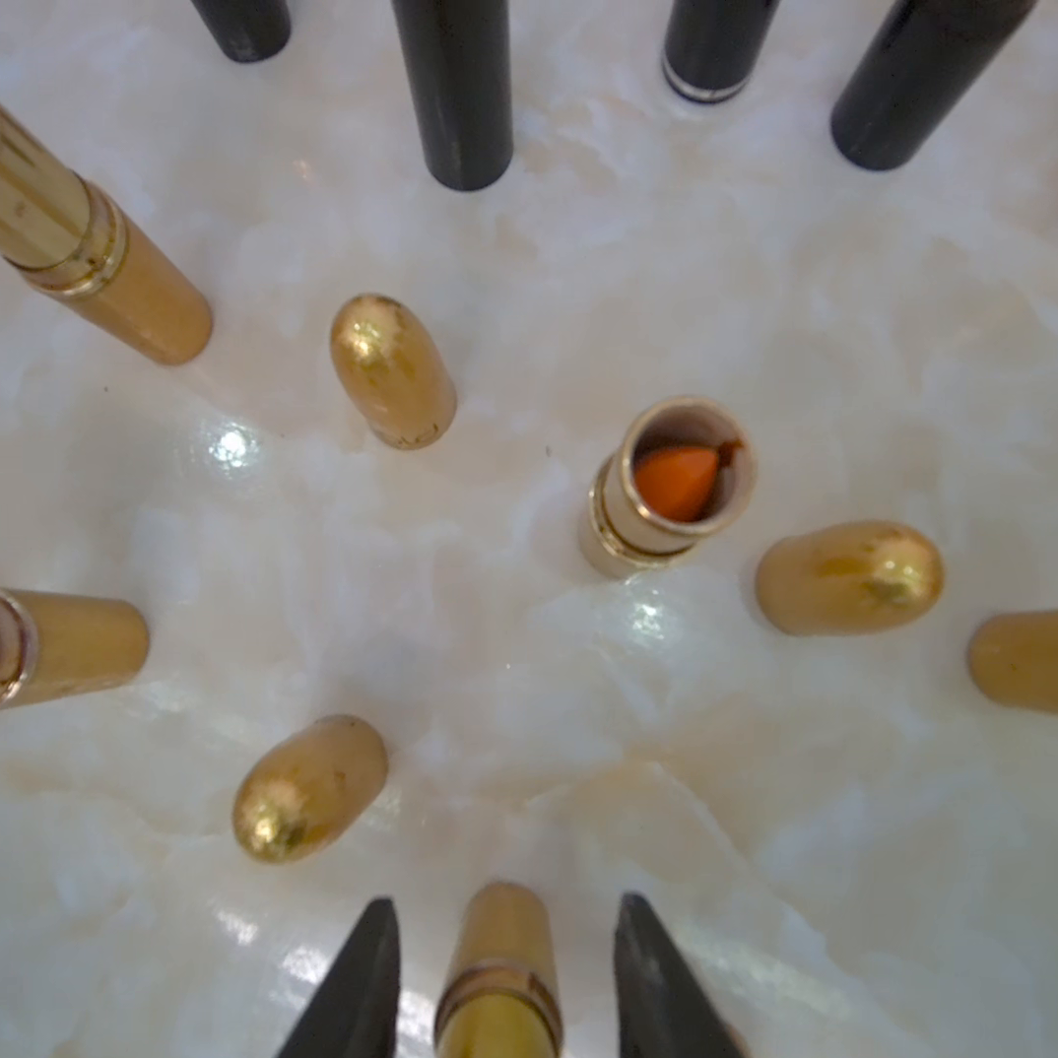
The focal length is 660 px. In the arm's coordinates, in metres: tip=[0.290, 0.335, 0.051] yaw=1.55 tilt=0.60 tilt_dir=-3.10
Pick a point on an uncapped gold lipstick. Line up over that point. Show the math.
Uncapped gold lipstick: at (498, 1010)
Spot straight below the gripper: (510, 931)
Gap right in the picture ~ -0.001 m
Gap up in the picture ~ -0.005 m
Picture right, in the arm's axes = (cos(yaw), sin(yaw)) = (cos(1.55), sin(1.55)) = (0.021, 1.000)
Picture up, in the arm's axes = (-sin(yaw), cos(yaw)) = (-1.000, 0.021)
Move = gap right * picture right + gap up * picture up = -0.001 * (0.021, 1.000) + (-0.005) * (-1.000, 0.021) = (0.005, -0.001) m
Target = tip + move = (0.290, 0.335) + (0.005, -0.001) = (0.295, 0.334) m
Distance to move = sqrt(0.005**2 + (-0.001)**2) = 0.005 m
Lined up before moving (within 0.02 m)? 0.005 < 0.02, so yes
